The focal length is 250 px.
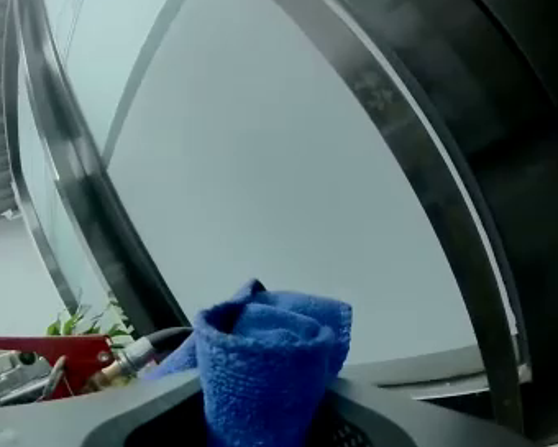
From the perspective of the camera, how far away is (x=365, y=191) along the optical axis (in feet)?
0.786

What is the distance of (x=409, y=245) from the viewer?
231 millimetres

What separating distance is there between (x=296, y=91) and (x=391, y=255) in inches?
7.57

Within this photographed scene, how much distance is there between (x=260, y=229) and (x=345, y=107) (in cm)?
17.8

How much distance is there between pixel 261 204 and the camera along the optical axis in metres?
0.314

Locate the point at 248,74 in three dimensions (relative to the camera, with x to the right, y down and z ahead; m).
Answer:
(-0.032, -0.169, 0.264)

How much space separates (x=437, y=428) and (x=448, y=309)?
0.216 meters

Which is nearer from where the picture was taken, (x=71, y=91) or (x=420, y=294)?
(x=420, y=294)

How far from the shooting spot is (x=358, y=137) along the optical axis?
0.742 ft

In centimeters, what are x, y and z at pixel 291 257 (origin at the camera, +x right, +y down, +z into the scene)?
(1.6, 4.3, 31.5)

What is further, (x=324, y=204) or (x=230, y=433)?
(x=324, y=204)

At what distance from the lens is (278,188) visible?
29.3cm

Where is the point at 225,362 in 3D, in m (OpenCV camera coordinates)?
(-0.014, 0.038, 0.060)

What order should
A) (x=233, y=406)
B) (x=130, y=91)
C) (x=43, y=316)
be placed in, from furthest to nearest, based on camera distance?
(x=43, y=316), (x=130, y=91), (x=233, y=406)

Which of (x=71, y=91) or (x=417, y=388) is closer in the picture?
(x=417, y=388)

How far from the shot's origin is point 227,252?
0.379 metres

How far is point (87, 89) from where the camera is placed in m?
0.476

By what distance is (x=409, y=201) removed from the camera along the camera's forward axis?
219mm

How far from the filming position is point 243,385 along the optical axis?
61 mm

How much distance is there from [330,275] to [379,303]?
6.6cm

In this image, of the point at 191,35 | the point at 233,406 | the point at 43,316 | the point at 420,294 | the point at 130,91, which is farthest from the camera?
the point at 43,316

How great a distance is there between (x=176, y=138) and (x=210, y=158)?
8.0cm

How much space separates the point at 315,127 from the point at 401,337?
0.842 feet
